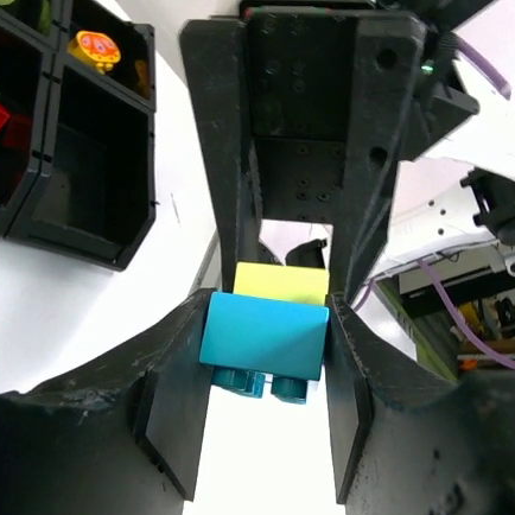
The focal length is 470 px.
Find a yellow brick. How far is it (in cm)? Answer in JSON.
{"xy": [301, 285], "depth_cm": 15.4}
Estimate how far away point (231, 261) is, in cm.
17.6
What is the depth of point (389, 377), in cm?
8.0
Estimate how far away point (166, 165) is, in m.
0.64
